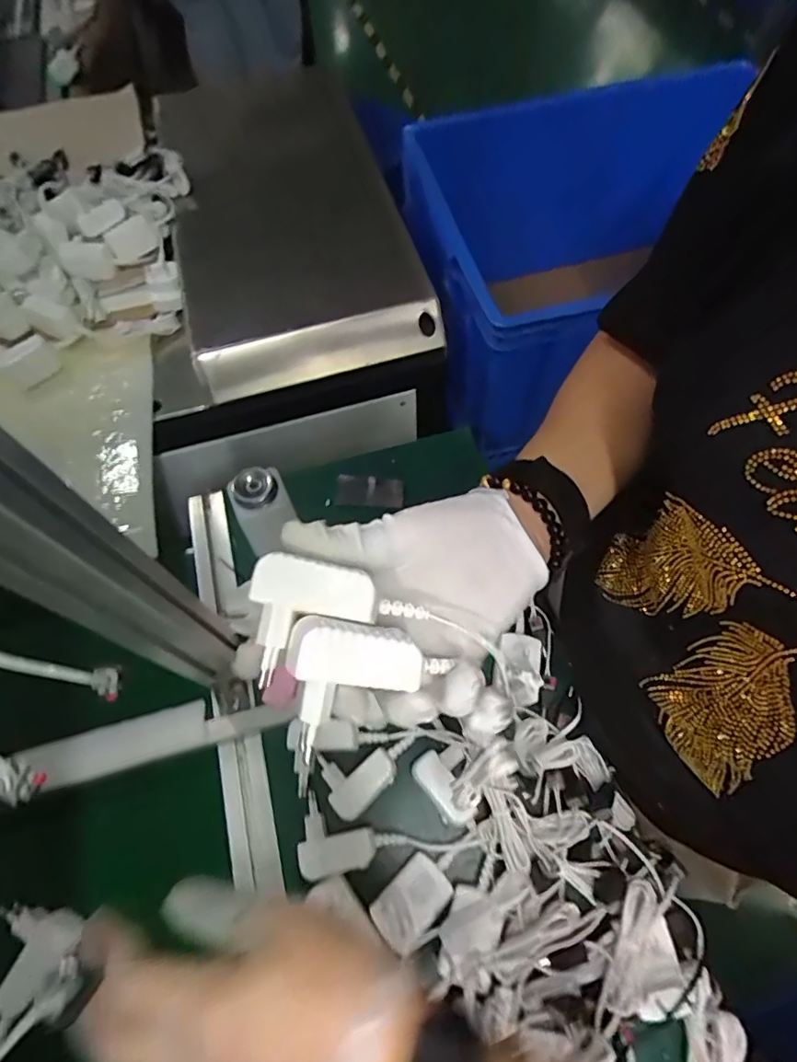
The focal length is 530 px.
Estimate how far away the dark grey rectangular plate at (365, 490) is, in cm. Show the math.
Endpoints: (336, 489), (404, 494)
Real size: about 7.6 cm
Size in the image = sqrt((404 - 336)^2 + (494 - 489)^2) = 68 px
Depth = focal length * real size / size in the image = 530 * 7.6 / 68 = 59.2 cm
